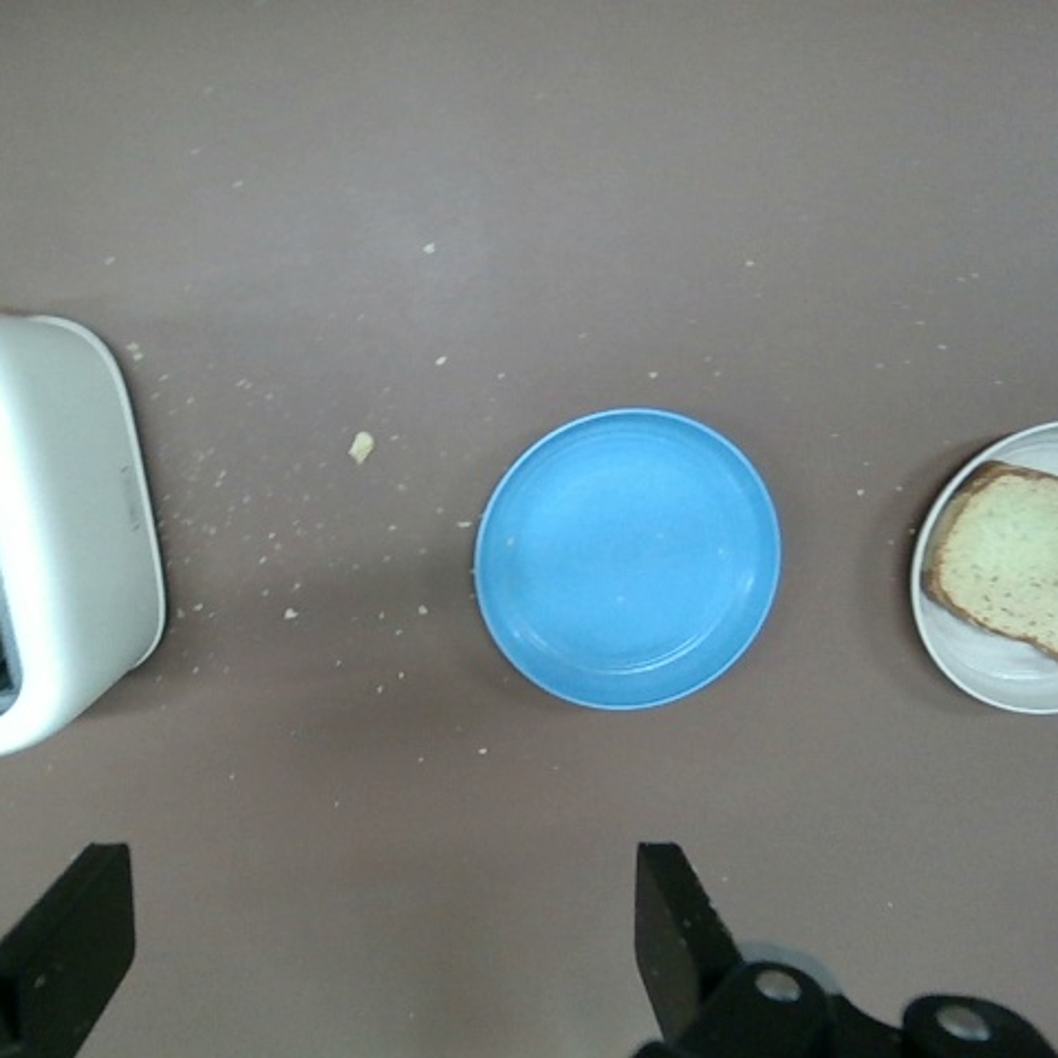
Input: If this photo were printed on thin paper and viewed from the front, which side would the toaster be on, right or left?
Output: left
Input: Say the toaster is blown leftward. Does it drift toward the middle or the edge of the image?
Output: the edge
